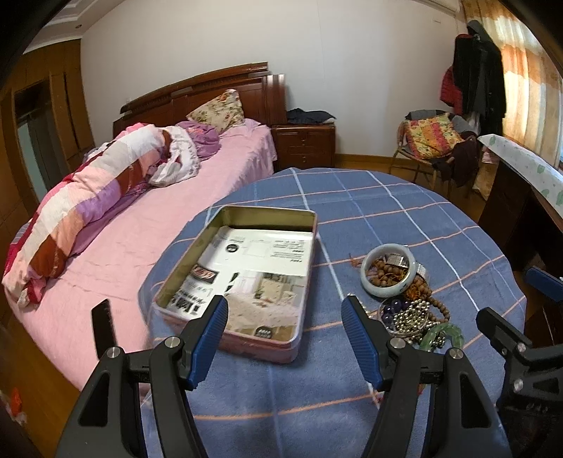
Operator: Tell me the distance from the viewpoint to point [412, 265].
Robot: around 21.8 cm
Operator: How much is the distance from point [274, 380] to point [278, 394]?
Robot: around 1.5 cm
Operator: Find a cushion. Give the pixel, then the depth in cm.
Robot: [429, 140], 111.2 cm
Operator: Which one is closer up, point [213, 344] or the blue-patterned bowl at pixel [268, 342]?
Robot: not found
Operator: Where in the image do you see a blue checked tablecloth, and how far from the camera (in cm)?
Robot: [369, 211], 36.9 cm
